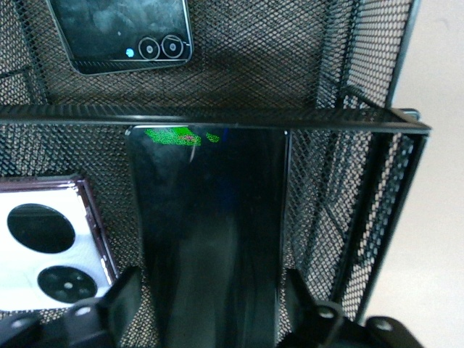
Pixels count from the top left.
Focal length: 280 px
For the TCP to aim directly at the longer black slab phone at (210, 217), the required in-plane correction is 0.00 m to the left and 0.04 m up.
